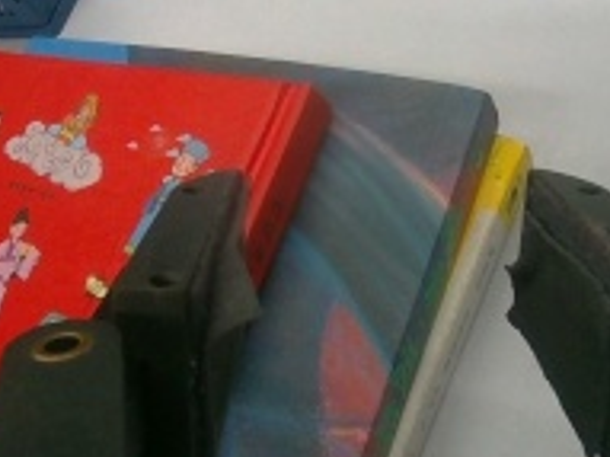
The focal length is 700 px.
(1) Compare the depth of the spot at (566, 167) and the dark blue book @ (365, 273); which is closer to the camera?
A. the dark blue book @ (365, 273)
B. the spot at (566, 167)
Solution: A.
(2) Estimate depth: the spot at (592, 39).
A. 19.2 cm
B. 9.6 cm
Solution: A.
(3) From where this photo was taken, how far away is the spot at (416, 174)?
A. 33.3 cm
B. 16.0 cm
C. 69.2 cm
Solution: B.
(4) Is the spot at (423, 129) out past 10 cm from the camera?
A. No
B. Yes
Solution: B.
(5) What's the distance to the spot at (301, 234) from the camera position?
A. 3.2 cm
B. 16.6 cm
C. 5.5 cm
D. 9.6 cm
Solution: B.
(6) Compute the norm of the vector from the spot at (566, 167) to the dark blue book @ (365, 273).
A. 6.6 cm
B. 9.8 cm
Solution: A.
